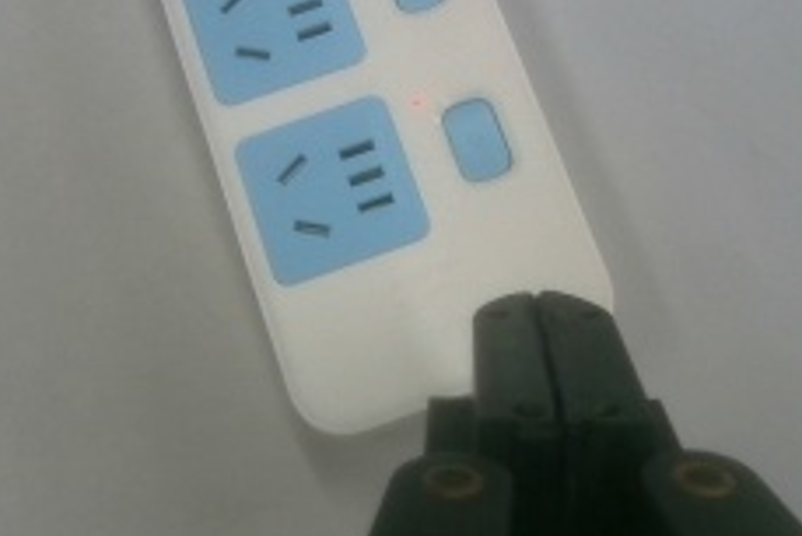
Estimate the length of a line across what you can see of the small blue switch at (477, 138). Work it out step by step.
Actual span ≈ 1.8 cm
Opposite edges: (465, 101), (490, 178)
Span in pixels = √((490 − 465)² + (178 − 101)²) = 81 px
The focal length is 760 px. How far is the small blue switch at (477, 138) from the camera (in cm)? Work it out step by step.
Distance = focal length × actual span ÷ span in pixels = 760 × 1.8 ÷ 81 = 16.9 cm
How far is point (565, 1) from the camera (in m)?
0.199
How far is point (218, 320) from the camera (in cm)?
18.4
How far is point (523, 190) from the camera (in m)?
0.162
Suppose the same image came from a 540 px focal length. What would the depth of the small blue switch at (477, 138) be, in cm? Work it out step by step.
Distance = focal length × actual span ÷ span in pixels = 540 × 1.8 ÷ 81 = 12.0 cm
